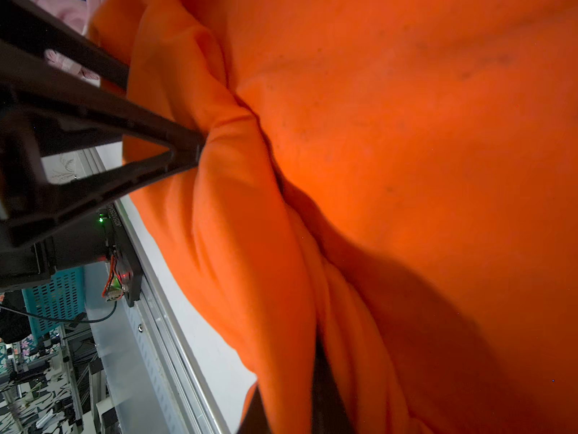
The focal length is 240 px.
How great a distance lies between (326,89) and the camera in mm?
71

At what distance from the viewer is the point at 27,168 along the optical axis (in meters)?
0.080

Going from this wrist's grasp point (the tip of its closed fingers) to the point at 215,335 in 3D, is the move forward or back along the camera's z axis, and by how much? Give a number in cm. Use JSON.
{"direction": "forward", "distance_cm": 7.7}

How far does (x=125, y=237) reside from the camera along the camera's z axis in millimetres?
292

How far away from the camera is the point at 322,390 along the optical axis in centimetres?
6.8

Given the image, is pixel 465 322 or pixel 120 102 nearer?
pixel 465 322

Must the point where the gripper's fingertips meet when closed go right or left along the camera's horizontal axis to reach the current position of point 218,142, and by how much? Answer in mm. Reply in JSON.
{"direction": "left", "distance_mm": 28}

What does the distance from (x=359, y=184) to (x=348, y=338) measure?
46 millimetres

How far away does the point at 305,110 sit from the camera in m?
0.077

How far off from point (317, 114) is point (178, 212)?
7.5 cm

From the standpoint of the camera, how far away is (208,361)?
7.43 inches

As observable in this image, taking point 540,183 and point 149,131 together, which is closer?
point 540,183

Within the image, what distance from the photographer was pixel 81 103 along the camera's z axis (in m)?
0.080

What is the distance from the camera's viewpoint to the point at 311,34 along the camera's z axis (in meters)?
0.073

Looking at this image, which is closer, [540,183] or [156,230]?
[540,183]

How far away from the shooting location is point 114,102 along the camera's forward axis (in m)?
0.087

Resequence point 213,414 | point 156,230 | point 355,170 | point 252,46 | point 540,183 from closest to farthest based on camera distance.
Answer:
point 540,183, point 355,170, point 252,46, point 156,230, point 213,414

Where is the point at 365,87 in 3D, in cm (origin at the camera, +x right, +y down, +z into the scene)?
(2.0, -3.1, 6.3)

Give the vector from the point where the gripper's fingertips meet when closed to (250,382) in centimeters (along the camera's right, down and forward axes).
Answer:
(-2.5, 4.6, 5.6)

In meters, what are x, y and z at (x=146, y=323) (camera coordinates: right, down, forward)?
(-0.165, 0.115, 0.282)

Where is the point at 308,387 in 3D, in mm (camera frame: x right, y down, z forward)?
(5, 44, 67)

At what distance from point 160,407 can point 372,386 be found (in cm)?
32.4

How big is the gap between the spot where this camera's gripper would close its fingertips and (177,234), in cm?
7.0

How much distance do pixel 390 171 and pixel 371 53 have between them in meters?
0.028

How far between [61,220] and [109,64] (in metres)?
0.073

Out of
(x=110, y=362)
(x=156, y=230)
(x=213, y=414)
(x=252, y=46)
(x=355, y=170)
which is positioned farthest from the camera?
(x=110, y=362)

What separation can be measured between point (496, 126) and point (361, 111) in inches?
1.14
